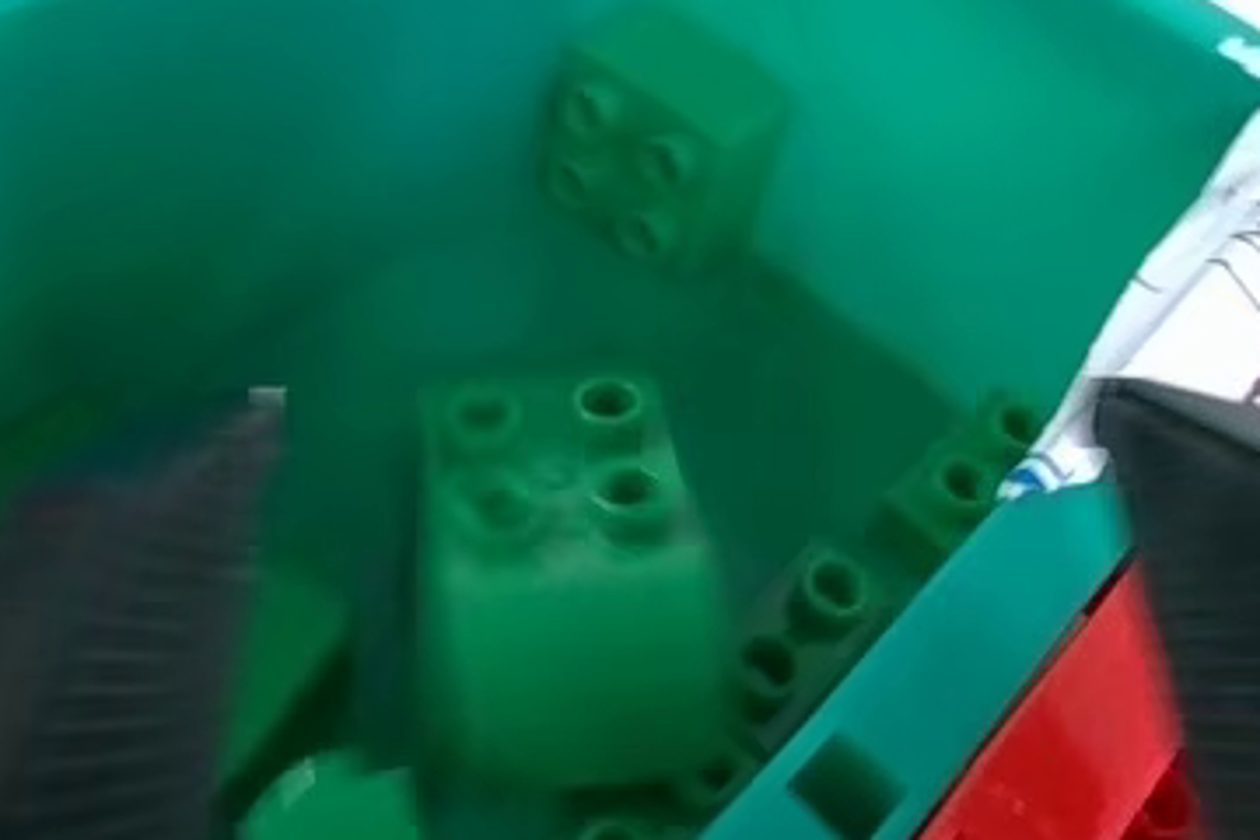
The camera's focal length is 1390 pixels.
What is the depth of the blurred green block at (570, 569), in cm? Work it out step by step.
Actual span ≈ 5.1 cm
Edges: (561, 374), (580, 787)
Span in the image = sqrt((580 - 561)^2 + (787 - 374)^2) = 413 px
Distance = focal length * actual span / span in the image = 1390 * 5.1 / 413 = 17.2 cm
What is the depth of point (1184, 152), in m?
0.181
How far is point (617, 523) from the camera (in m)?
0.164
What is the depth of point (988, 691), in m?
0.114
